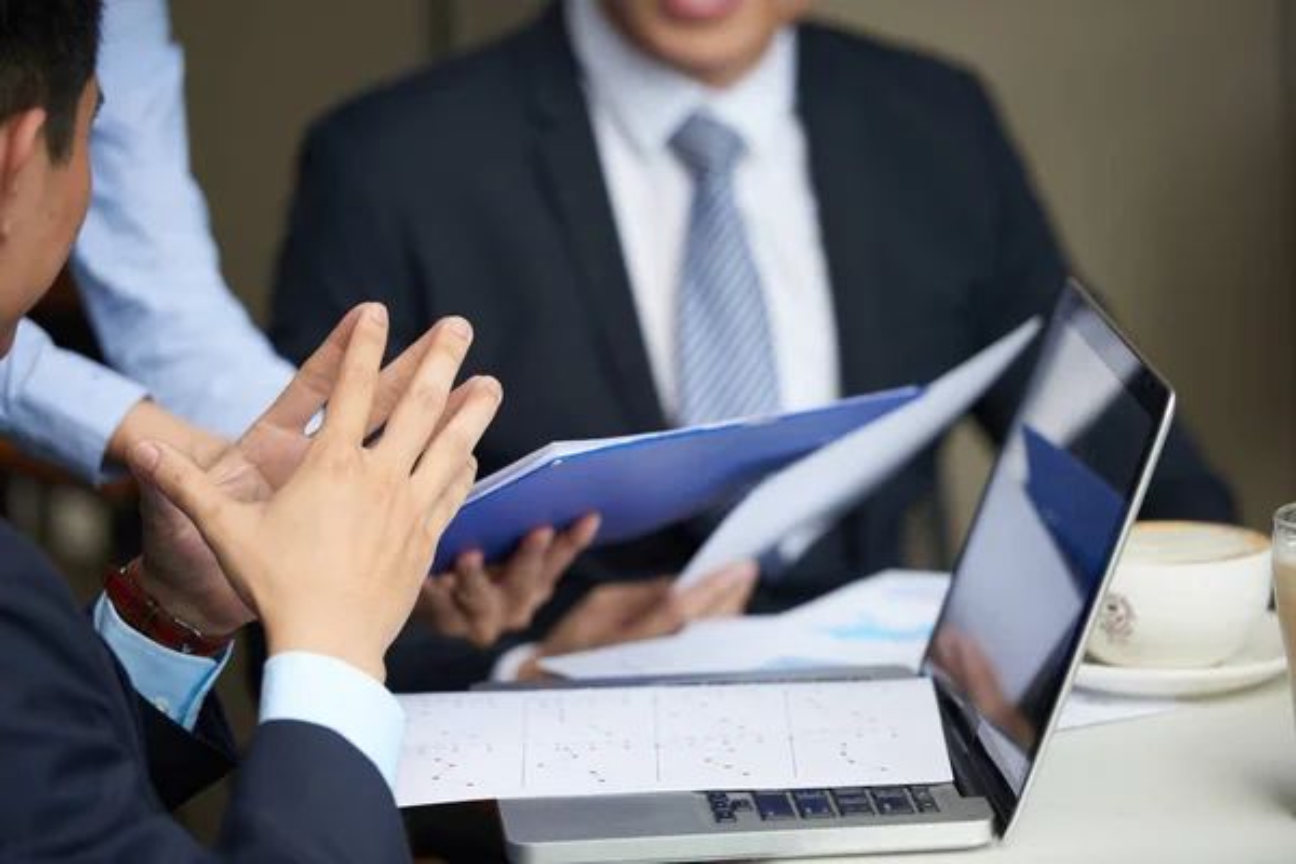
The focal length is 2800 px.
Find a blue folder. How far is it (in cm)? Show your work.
Location: (649, 478)
Edge pixels: (441, 538), (921, 392)
Apparent span = √((921 − 441)² + (538 − 392)²) = 502 px
True span ≈ 30.9 cm
Depth = focal length × true span ÷ apparent span = 2800 × 30.9 ÷ 502 = 172.4 cm
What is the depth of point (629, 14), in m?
2.397
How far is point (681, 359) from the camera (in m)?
2.354
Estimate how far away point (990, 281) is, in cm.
253.2
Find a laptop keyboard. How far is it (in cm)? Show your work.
Location: (821, 804)
Edge pixels: (711, 806), (934, 800)
Apparent span = √((934 − 711)² + (806 − 800)²) = 223 px
True span ≈ 11.7 cm
Depth = focal length × true span ÷ apparent span = 2800 × 11.7 ÷ 223 = 146.9 cm
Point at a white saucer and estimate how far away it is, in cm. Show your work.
Location: (1195, 681)
Edge pixels: (1076, 685), (1281, 655)
Apparent span = √((1281 − 1076)² + (685 − 655)²) = 207 px
True span ≈ 12.4 cm
Depth = focal length × true span ÷ apparent span = 2800 × 12.4 ÷ 207 = 167.7 cm
